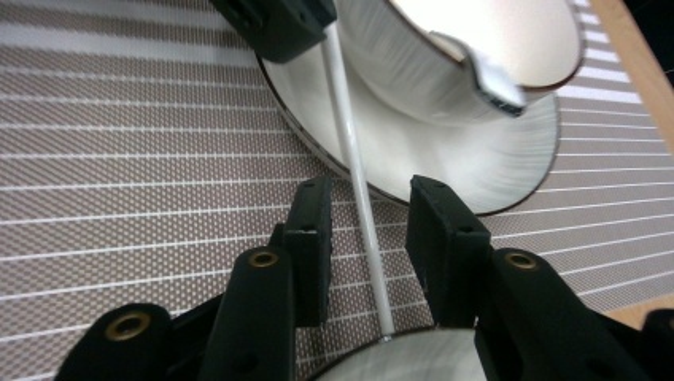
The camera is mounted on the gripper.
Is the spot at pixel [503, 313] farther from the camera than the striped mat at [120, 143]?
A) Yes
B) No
B
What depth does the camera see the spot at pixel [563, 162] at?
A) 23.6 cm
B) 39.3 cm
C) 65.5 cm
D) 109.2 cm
A
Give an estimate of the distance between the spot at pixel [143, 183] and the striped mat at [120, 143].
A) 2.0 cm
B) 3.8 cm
A
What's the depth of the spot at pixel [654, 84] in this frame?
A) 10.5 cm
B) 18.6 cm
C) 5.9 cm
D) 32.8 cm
D
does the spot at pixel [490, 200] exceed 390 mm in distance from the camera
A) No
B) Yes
A
